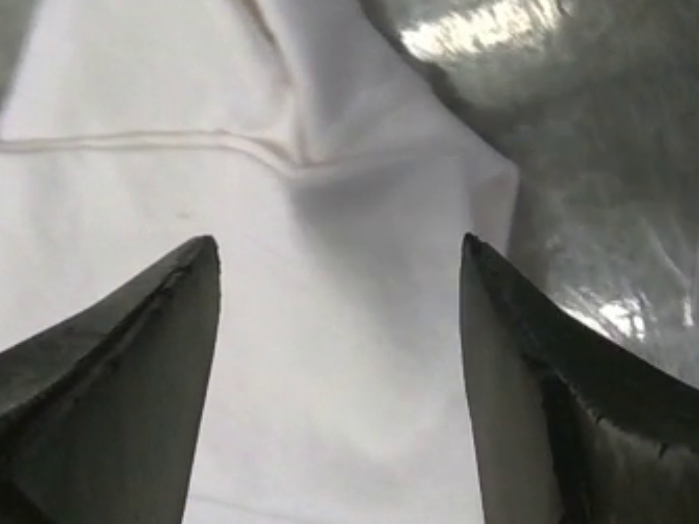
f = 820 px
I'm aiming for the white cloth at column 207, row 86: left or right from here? Left.
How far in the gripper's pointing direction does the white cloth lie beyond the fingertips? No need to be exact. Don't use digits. Five centimetres.
